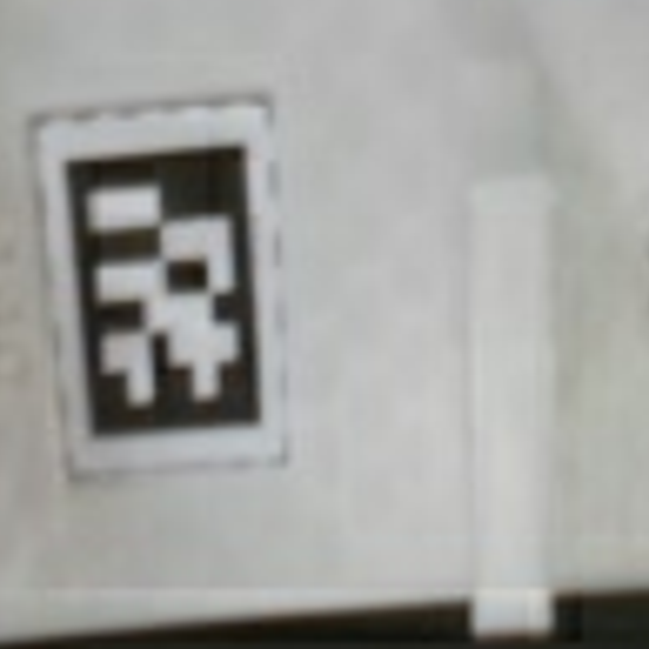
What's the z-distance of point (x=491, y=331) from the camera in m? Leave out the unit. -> 0.102
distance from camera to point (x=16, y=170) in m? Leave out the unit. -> 0.117
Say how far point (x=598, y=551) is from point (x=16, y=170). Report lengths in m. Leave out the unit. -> 0.070
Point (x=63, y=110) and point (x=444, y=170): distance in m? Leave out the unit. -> 0.041
